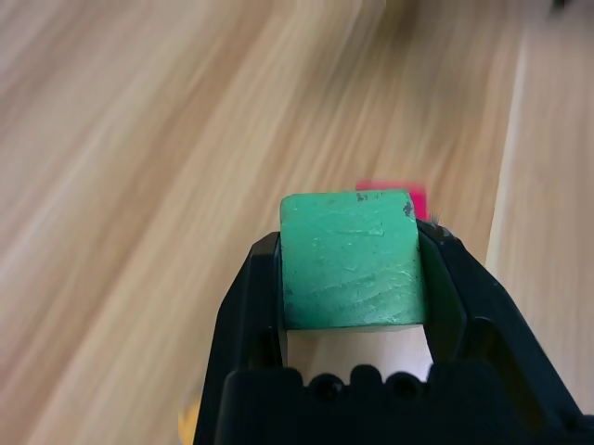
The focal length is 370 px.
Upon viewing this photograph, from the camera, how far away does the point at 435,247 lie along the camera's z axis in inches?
3.87

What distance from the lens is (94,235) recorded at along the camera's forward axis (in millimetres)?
256

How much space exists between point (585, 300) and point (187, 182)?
0.261 m

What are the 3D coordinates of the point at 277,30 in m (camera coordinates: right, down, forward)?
(-0.016, -0.172, 0.327)

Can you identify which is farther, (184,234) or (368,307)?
(184,234)

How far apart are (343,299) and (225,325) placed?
0.034 meters

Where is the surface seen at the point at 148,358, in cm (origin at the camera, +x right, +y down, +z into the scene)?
(-8.8, 8.1, 21.6)

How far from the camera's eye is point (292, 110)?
286 millimetres

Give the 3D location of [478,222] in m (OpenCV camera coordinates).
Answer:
(0.115, 0.000, 0.232)

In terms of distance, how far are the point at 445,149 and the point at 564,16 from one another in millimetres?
167

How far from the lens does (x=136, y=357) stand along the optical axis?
0.217 metres

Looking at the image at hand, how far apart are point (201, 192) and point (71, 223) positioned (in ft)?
0.318

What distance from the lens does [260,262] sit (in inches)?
3.96

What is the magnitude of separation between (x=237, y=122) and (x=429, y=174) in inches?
5.86

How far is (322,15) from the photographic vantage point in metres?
0.329

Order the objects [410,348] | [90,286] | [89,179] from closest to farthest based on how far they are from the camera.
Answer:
[410,348], [90,286], [89,179]

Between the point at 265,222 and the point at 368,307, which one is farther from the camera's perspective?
the point at 265,222

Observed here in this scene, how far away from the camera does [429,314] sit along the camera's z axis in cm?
9.9

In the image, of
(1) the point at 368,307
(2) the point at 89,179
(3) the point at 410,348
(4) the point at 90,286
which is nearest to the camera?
(1) the point at 368,307

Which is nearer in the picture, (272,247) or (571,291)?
(272,247)

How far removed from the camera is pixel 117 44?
1.117 ft

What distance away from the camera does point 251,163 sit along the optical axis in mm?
269

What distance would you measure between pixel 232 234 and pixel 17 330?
0.488ft
